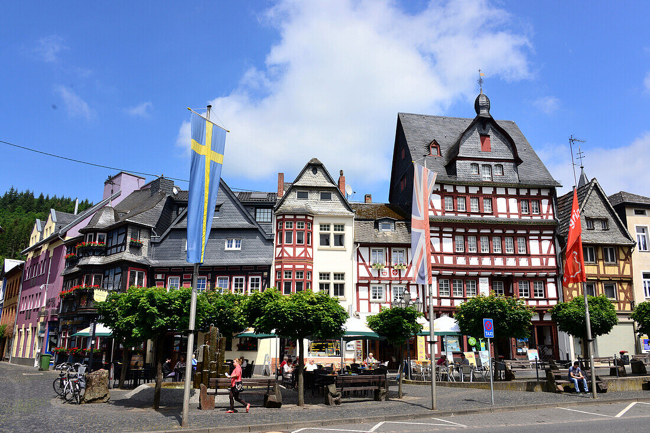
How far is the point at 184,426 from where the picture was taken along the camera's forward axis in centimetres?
1306

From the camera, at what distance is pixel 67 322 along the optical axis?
38.1 m

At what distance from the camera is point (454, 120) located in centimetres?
4541

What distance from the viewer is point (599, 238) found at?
37719mm

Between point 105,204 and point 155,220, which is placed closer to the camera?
point 155,220

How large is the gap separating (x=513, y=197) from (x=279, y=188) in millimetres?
17612

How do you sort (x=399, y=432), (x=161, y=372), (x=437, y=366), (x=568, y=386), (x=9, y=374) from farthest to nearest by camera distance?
(x=9, y=374) → (x=437, y=366) → (x=568, y=386) → (x=161, y=372) → (x=399, y=432)

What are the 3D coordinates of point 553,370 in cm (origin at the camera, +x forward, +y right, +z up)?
(2191, 967, -653)

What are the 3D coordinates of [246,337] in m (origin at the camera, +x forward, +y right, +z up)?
(34.25, -5.17, -8.02)

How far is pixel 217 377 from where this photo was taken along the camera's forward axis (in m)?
18.7

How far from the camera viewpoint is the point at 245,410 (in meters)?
16.7

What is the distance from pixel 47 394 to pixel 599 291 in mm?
34851

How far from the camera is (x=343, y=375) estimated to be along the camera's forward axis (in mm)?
19078

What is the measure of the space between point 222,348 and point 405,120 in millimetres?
29569

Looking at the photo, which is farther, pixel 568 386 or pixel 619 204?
pixel 619 204

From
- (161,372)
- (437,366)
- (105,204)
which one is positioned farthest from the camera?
(105,204)

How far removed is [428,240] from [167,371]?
51.5 feet

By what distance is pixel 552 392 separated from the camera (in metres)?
20.5

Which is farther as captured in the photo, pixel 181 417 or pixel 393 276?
pixel 393 276

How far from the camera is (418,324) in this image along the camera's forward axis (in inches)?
938

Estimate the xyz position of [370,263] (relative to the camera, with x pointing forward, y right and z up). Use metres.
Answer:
(36.44, 3.22, -3.30)

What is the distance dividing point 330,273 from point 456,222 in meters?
9.83

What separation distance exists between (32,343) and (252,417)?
39260mm
